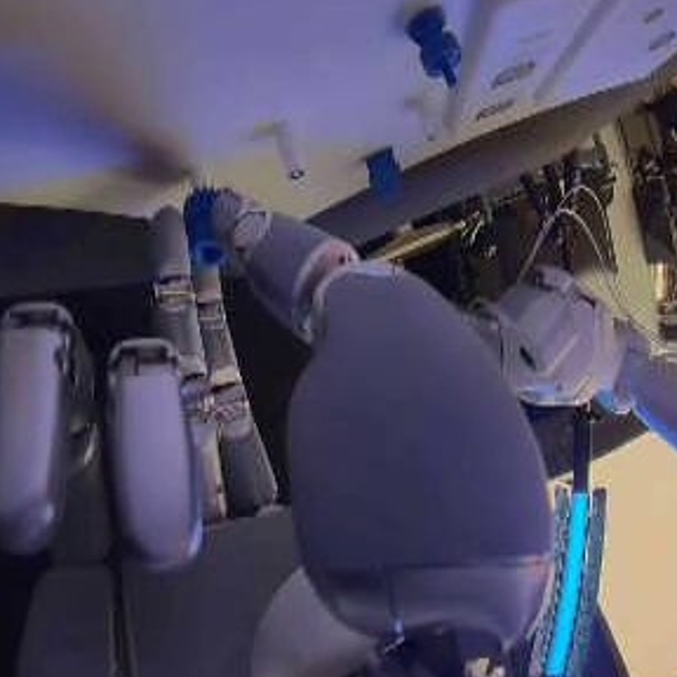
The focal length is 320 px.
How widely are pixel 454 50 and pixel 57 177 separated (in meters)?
0.141

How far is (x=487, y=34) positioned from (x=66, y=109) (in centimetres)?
14.2

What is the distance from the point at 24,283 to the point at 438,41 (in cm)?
23.3

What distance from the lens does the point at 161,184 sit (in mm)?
116

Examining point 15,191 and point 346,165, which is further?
point 346,165

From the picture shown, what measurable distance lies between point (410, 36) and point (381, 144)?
91 millimetres

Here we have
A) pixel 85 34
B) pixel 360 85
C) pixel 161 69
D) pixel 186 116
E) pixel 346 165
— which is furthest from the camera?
pixel 346 165

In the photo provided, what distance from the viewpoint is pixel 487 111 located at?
17.4cm

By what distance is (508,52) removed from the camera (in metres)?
0.110

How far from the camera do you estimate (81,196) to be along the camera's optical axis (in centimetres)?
9.1

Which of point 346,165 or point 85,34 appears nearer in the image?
point 85,34

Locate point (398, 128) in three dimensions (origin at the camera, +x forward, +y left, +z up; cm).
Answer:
(17.0, -3.8, 9.7)

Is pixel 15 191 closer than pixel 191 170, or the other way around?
pixel 15 191

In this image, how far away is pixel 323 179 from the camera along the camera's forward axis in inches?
7.99

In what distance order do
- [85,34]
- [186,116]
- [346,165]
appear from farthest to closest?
[346,165] → [186,116] → [85,34]

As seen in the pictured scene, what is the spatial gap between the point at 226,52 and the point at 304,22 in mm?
23

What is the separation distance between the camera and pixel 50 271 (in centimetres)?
13.8

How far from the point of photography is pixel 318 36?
81mm

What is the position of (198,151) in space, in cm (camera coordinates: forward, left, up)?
(10.8, 5.3, 5.9)

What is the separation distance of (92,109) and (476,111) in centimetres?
19.2

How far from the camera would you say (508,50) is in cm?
10.8

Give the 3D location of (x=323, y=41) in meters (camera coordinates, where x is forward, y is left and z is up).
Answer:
(0.083, 0.002, 0.075)

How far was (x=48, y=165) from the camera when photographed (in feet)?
0.218
